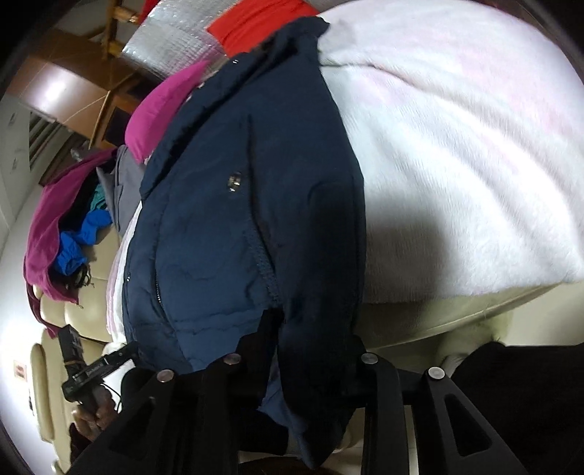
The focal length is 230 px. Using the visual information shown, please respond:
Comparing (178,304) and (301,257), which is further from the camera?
(178,304)

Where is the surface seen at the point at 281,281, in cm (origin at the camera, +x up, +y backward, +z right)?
(-1.2, -11.0, -0.7)

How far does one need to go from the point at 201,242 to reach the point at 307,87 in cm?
14.6

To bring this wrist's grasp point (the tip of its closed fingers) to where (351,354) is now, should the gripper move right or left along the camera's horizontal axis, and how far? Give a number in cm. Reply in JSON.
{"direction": "right", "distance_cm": 2.2}

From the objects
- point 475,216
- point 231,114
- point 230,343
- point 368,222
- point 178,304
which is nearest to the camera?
point 475,216

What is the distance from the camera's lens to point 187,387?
63 mm

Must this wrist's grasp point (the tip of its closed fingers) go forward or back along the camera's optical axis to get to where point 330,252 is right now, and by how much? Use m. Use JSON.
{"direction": "back", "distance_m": 0.032}

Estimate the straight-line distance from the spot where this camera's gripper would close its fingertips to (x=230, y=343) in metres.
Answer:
0.051

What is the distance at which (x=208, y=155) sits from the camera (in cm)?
19.4

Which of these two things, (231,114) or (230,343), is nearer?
(230,343)

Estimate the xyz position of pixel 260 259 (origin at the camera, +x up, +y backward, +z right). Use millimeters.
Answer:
(-1, -124, -20)

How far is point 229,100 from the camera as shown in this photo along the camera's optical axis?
9.16 inches

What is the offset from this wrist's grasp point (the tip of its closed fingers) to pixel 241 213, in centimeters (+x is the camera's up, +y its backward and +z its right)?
(6.4, -0.9, -3.6)

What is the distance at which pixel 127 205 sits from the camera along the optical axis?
0.661 meters

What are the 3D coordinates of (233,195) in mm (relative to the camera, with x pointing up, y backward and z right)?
(42, -147, -43)

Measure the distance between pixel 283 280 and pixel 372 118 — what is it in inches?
4.03

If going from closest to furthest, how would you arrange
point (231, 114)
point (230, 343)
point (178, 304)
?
point (230, 343) → point (178, 304) → point (231, 114)

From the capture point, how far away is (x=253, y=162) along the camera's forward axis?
14.6 centimetres

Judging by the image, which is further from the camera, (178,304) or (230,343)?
(178,304)

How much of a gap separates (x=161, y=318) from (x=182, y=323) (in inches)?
2.31

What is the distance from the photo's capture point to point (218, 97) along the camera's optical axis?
237mm

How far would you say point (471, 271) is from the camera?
0.069m

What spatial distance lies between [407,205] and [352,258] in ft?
0.113

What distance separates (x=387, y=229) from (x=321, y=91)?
0.117 m

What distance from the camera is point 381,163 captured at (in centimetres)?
9.8

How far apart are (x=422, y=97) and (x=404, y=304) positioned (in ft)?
0.364

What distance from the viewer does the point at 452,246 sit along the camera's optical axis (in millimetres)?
74
